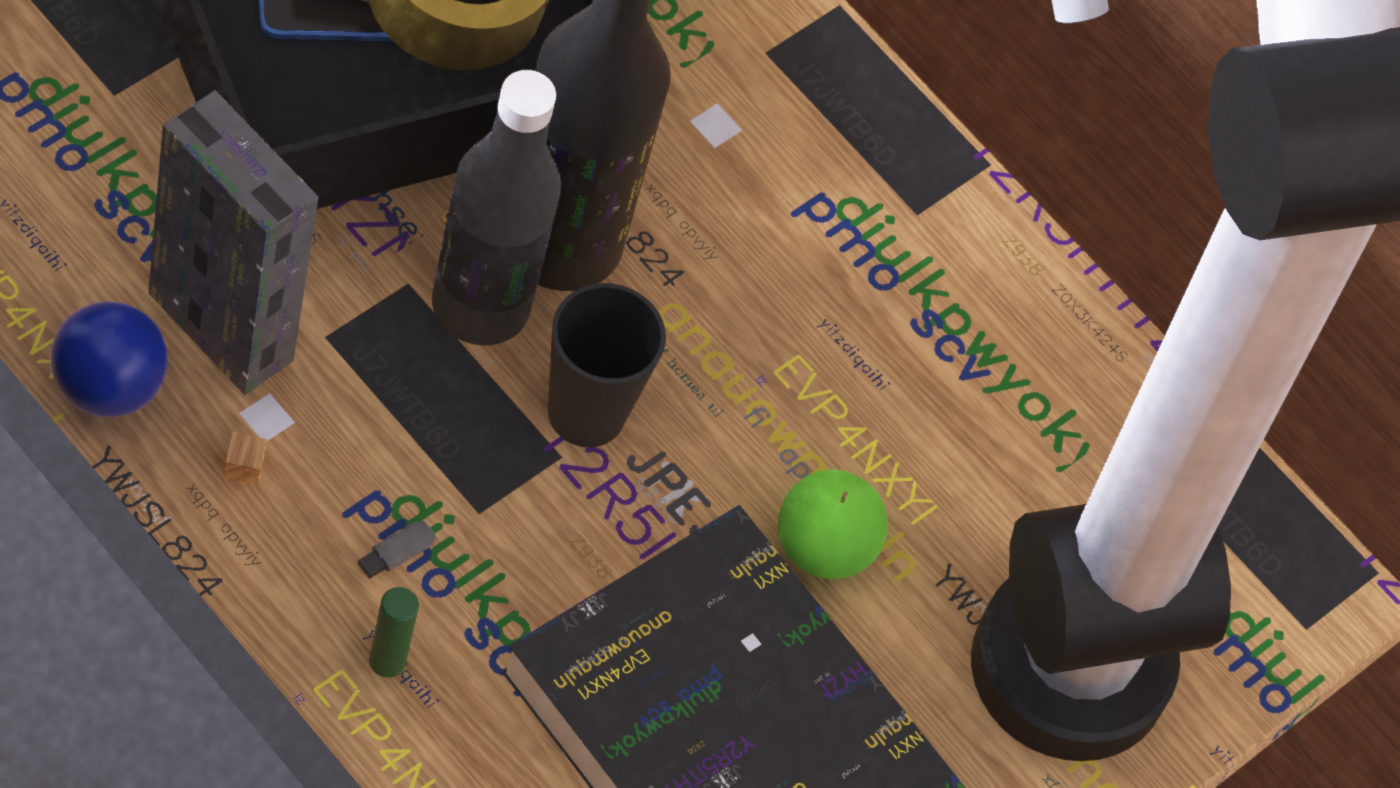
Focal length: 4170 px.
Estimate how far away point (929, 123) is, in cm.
260.6
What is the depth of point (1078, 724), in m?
2.381
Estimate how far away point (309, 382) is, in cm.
244.9
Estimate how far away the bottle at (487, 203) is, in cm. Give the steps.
Real span ~ 5.8 cm
Edges: (452, 196), (553, 218)
Span in pixels = sqrt((553 - 452)**2 + (218 - 196)**2) = 103 px
Depth = focal length * real span / span in pixels = 4170 * 5.8 / 103 = 234.8 cm
